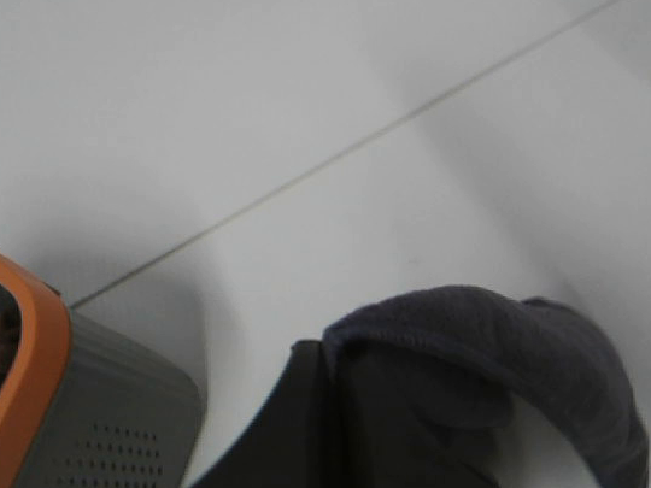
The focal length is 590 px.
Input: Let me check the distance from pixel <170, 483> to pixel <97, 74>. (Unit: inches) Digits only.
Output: 18.9
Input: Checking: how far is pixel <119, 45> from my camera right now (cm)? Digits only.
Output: 70.3
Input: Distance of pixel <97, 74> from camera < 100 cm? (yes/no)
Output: Yes
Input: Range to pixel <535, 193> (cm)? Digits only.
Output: 44.4
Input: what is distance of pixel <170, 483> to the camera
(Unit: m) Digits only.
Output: 0.425
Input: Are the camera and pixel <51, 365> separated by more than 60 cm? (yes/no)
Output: No
